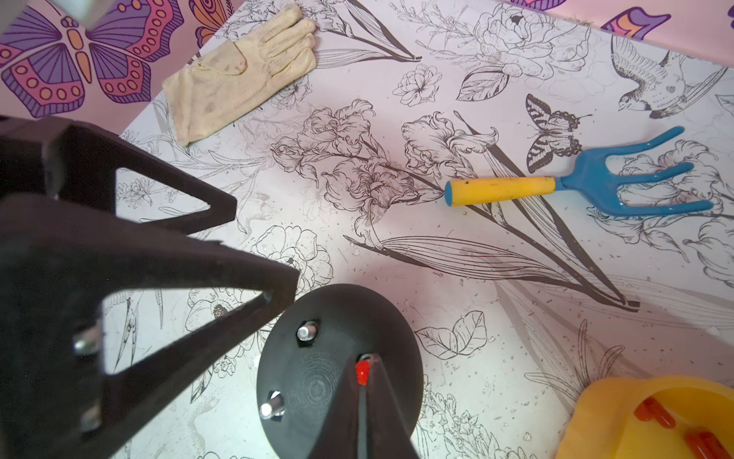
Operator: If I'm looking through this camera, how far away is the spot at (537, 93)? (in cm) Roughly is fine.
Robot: 31
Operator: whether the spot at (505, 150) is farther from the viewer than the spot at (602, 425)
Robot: Yes.
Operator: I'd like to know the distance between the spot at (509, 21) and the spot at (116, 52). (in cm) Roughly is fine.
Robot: 58
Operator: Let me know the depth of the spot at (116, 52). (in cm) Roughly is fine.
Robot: 40
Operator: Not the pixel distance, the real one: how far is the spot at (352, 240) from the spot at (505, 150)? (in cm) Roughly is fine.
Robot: 20
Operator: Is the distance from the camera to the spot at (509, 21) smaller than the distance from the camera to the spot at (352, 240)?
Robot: No.
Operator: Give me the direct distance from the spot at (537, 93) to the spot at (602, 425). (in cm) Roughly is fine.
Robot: 30
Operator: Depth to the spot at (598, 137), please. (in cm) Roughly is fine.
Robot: 28
